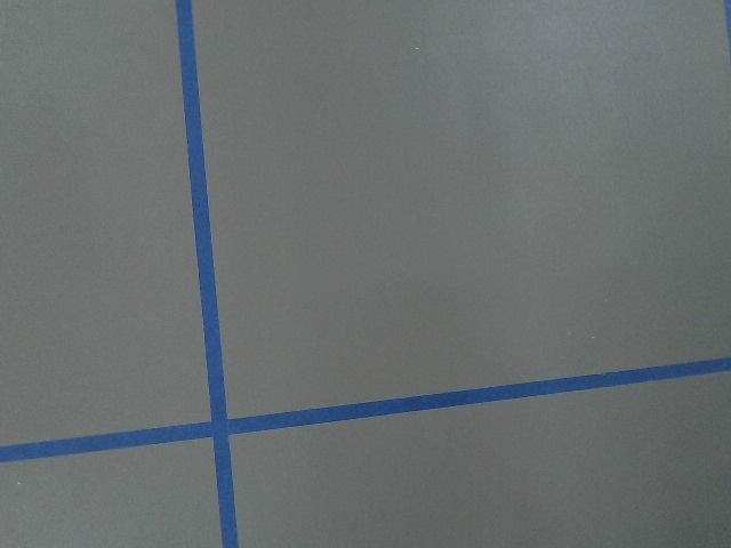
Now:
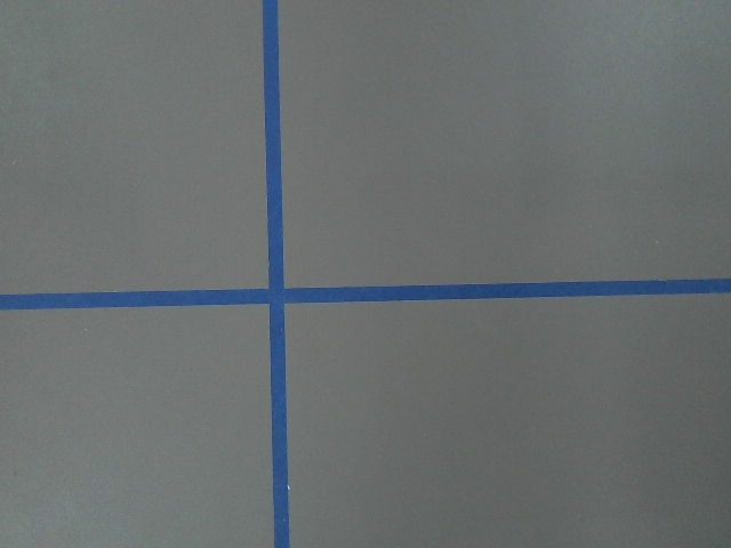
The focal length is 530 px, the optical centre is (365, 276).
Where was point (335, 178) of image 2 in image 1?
[272, 303]
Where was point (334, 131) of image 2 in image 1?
[267, 256]
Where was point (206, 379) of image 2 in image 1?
[151, 522]
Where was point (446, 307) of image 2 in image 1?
[394, 422]
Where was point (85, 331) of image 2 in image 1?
[18, 485]
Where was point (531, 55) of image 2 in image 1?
[458, 165]
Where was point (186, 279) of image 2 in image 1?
[124, 420]
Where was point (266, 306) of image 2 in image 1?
[210, 440]
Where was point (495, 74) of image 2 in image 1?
[424, 187]
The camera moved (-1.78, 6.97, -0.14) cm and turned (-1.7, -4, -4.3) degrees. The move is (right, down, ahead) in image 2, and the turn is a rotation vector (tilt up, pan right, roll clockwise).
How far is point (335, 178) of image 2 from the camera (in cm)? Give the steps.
Match in image 1: (272, 303)
Lens distortion: small
Without the rotation = (272, 303) rotated by (1.7, 4, 4.3) degrees = (309, 281)
Shift in y = 281 - 178 = 103 px
Pixels from centre = 281 - 276 = 5 px
Depth = (focal length * move down - pixels from centre * move ahead) / shift = (530 * 6.97 - 5 * (-0.14)) / 103 = (3694.1 - (-0.7)) / 103 = 3694.8 / 103 = 35.9 cm
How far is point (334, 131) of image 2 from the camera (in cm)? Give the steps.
Match in image 1: (267, 256)
Lens distortion: small
Without the rotation = (267, 256) rotated by (1.7, 4, 4.3) degrees = (307, 235)
Shift in y = 235 - 131 = 104 px
Pixels from centre = 235 - 276 = -41 px
Depth = (focal length * move down - pixels from centre * move ahead) / shift = (530 * 6.97 - (-41) * (-0.14)) / 104 = (3694.1 - 5.74) / 104 = 3688.36 / 104 = 35.5 cm
